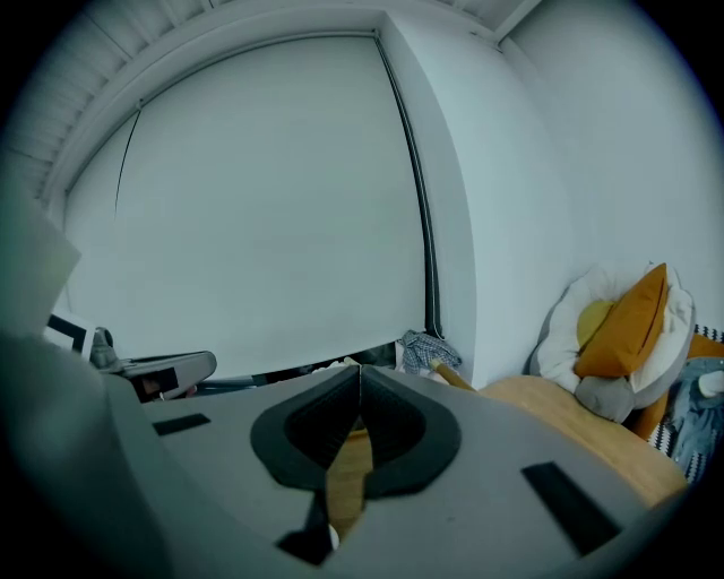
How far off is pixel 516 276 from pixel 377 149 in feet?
2.570

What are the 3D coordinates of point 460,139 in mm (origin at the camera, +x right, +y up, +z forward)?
(335, 507, 432)

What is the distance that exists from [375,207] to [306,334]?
0.605 metres

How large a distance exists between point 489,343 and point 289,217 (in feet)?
2.981

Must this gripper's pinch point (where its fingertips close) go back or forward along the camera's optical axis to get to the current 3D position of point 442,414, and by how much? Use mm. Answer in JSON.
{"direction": "back", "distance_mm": 52}

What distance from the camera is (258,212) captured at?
0.567 metres

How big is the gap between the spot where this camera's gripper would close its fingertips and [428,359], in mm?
602

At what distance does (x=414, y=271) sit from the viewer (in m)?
0.763

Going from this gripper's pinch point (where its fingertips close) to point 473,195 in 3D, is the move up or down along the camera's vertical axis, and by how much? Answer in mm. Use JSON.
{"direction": "up", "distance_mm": 352}

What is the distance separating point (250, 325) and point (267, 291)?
0.168 metres

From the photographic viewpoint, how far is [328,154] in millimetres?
587

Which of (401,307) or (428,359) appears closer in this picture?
(428,359)

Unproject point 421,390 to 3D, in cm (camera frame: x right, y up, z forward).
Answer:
(2.8, -5.1, 7.4)

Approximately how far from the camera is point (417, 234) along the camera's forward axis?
28.88 inches

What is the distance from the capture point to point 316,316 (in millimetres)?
689

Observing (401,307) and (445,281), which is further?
(401,307)

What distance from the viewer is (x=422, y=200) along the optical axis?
0.691 metres

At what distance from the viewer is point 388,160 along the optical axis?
644 mm

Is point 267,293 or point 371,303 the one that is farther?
point 371,303

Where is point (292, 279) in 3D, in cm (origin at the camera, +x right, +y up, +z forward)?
(-27.9, 2.5, 63.9)

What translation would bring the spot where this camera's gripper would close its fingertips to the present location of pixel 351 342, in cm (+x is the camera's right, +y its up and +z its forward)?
(-4.9, -20.0, 64.5)

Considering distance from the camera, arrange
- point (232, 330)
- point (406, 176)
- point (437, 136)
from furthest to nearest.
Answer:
point (406, 176) > point (232, 330) > point (437, 136)

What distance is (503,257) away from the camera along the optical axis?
51.7 centimetres

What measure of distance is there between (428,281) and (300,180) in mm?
700

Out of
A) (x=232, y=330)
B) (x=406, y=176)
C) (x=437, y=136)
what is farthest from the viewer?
(x=406, y=176)

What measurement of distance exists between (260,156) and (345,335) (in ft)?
2.762

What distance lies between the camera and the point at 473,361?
0.553 metres
